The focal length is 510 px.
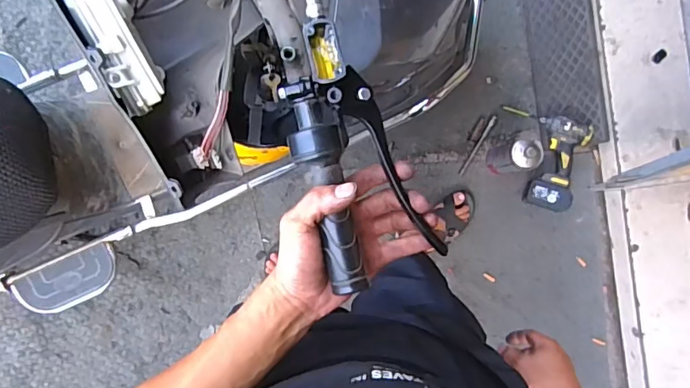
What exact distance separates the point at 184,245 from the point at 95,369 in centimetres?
41.7

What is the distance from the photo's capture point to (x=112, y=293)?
4.598 ft

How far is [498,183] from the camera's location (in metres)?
1.49

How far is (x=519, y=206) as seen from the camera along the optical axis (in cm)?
150.0

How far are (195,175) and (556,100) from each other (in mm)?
1251

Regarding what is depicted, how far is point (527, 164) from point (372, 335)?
0.91m

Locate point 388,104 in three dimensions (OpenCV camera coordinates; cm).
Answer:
(7.8, -15.9, 90.7)

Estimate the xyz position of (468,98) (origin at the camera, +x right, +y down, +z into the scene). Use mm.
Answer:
(358, -278, 1492)

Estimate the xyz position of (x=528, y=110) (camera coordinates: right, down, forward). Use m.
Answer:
(0.541, -0.246, 1.508)

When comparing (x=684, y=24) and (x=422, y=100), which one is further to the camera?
(x=684, y=24)

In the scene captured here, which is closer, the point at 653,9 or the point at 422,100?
the point at 422,100

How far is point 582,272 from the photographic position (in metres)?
1.51

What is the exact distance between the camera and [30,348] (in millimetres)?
1409

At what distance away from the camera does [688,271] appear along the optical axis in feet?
4.75

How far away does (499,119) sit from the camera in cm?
150.6

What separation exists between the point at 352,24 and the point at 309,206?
260 mm

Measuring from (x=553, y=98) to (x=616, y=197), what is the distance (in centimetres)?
33.4

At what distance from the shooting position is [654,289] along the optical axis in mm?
1427

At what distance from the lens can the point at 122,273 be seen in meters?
1.42

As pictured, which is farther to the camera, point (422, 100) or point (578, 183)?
point (578, 183)

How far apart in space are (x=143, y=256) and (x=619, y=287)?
1360 mm
